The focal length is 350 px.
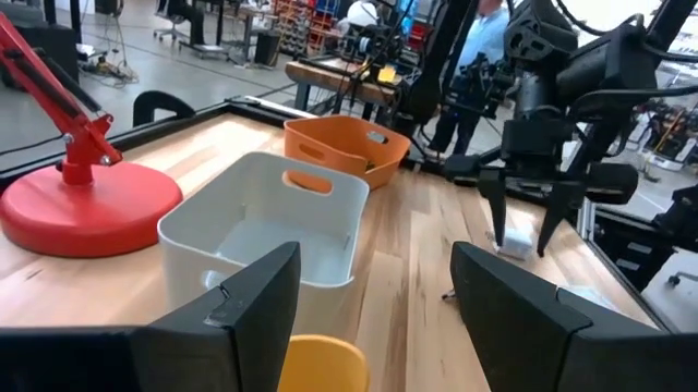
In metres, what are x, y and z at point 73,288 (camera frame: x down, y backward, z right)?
(0.069, -0.271, -0.216)

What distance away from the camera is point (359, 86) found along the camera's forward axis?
173.4 cm

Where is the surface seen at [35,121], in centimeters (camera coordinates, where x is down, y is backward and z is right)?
(-57.2, -256.7, -232.2)

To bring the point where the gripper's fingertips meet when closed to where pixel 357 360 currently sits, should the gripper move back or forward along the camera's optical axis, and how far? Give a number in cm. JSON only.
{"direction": "forward", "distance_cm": 7.4}

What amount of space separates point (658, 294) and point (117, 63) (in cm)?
506.2

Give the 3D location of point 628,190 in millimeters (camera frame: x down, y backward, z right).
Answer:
(-9, -343, 272)

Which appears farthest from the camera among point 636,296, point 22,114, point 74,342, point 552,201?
point 22,114

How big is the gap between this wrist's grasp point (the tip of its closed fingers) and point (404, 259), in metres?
0.327

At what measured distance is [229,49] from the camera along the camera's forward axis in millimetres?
4626

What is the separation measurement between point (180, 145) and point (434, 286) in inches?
17.26

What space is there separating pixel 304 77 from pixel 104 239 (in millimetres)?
1526

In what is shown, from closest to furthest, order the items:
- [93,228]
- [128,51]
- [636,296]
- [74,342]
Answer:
[74,342], [93,228], [636,296], [128,51]

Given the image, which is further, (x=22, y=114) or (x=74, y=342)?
(x=22, y=114)

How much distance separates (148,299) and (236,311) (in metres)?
0.264

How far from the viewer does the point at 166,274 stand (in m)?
0.240

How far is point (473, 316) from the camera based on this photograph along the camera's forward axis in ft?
0.299

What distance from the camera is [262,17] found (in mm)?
4396

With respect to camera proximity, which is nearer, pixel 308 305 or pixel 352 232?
pixel 308 305

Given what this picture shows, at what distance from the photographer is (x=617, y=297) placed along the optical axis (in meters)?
0.479

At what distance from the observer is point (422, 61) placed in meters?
0.693

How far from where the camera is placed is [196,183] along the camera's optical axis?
46.3 cm

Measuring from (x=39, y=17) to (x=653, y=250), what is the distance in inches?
177.77

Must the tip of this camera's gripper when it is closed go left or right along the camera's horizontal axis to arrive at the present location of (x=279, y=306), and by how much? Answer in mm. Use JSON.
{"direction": "left", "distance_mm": 27}

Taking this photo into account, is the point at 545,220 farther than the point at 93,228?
Yes

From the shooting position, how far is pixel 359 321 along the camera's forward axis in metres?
0.316

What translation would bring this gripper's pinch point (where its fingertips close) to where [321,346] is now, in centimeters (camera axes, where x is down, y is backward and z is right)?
(5.9, -7.7, -2.6)

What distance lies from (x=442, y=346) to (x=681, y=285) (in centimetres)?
337.8
